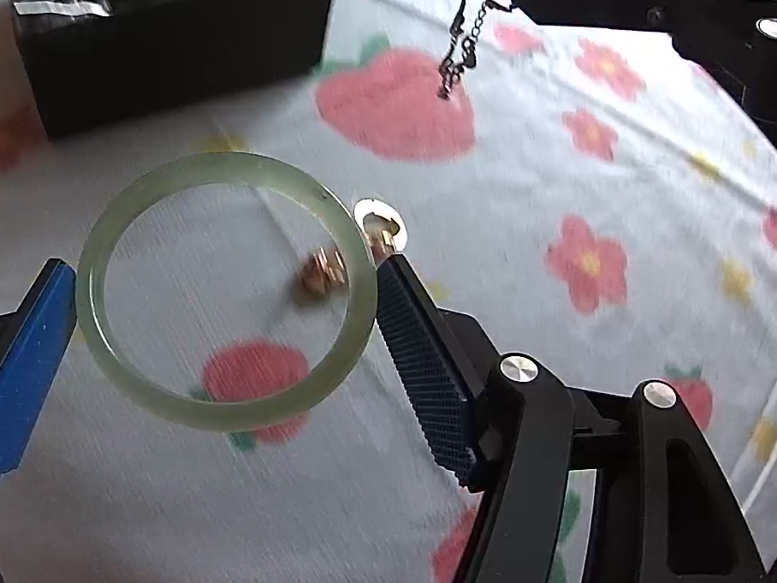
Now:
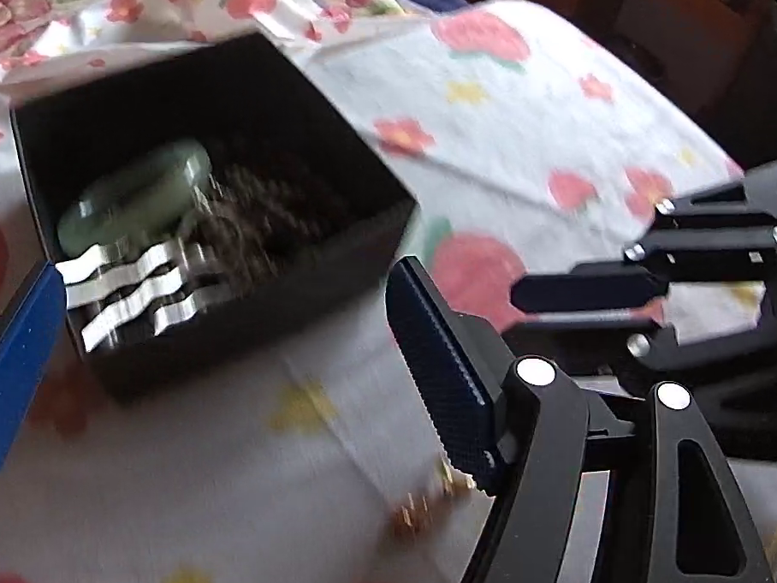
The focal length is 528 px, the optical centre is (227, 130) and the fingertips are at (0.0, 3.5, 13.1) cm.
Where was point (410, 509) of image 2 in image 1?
[321, 258]
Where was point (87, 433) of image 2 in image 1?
[18, 166]
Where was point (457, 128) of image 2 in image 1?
out of view
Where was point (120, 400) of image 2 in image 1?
[54, 138]
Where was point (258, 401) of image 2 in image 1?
[181, 147]
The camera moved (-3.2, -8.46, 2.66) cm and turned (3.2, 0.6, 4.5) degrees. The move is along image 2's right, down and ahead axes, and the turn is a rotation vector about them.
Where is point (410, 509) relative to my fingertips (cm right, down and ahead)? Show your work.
Same point in image 1: (321, 258)
Lens distortion: too large to triangulate
Depth ≈ 14.8 cm
Right of the camera ≈ 6.7 cm
Down from the camera ≈ 13.9 cm
From the fingertips = (right, down, depth) − fingertips = (6.7, 13.9, 14.8) − (0.0, 3.5, 13.1) = (6.7, 10.4, 1.7) cm
Is that point where the fingertips would close? no
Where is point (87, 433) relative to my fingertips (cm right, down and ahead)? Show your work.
Same point in image 1: (18, 166)
Lens distortion: too large to triangulate
Depth ≈ 17.4 cm
Right of the camera ≈ -5.4 cm
Down from the camera ≈ 11.7 cm
From the fingertips = (right, down, depth) − fingertips = (-5.4, 11.7, 17.4) − (0.0, 3.5, 13.1) = (-5.4, 8.2, 4.3) cm
Is that point where the fingertips would close? no
